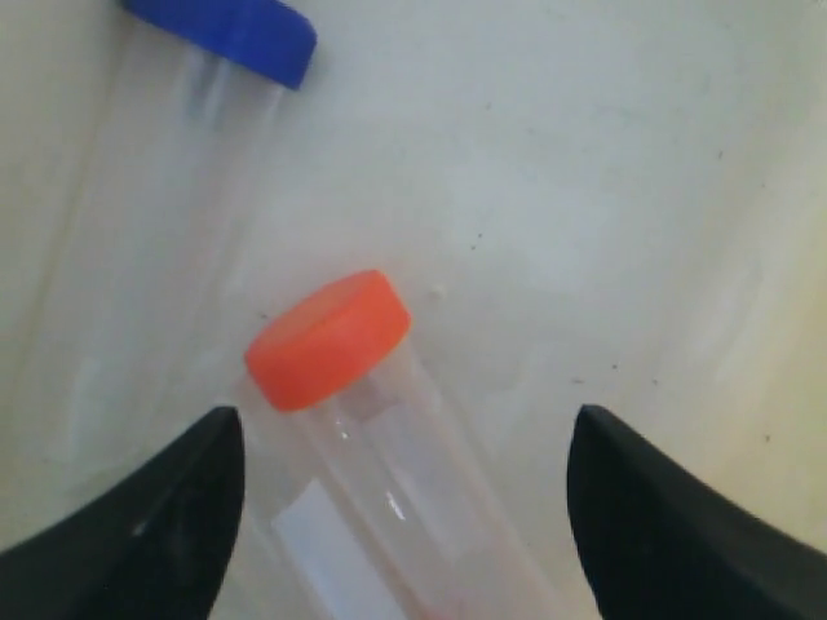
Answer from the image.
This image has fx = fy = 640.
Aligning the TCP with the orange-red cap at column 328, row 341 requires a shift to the left.
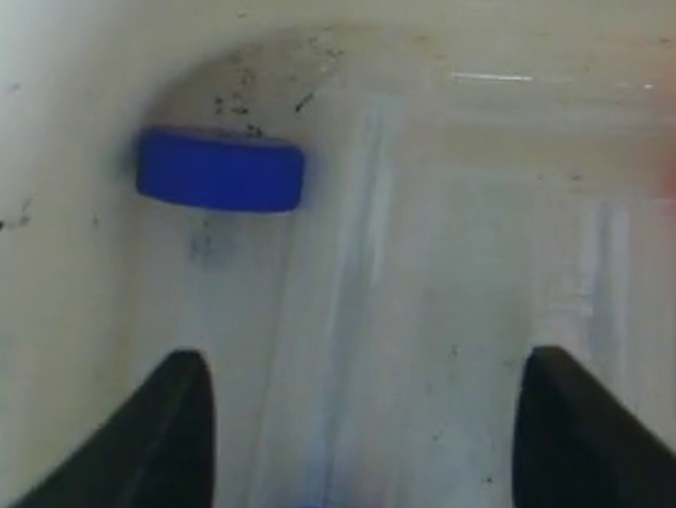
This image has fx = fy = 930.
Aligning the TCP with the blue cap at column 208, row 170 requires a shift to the left.
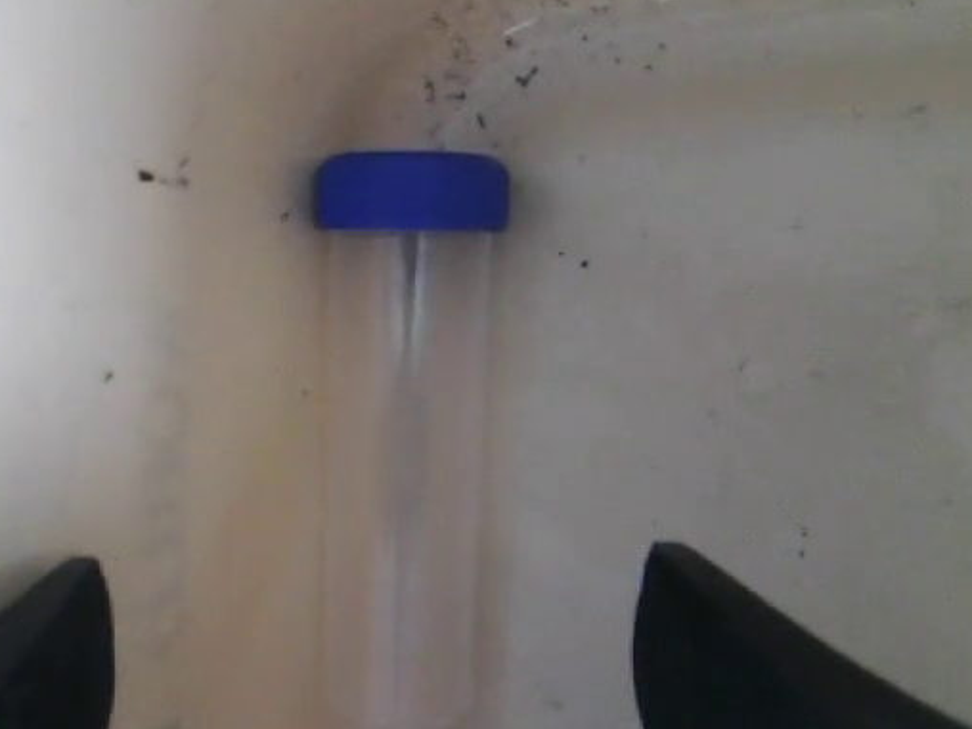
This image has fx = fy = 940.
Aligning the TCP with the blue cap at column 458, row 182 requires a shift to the right.
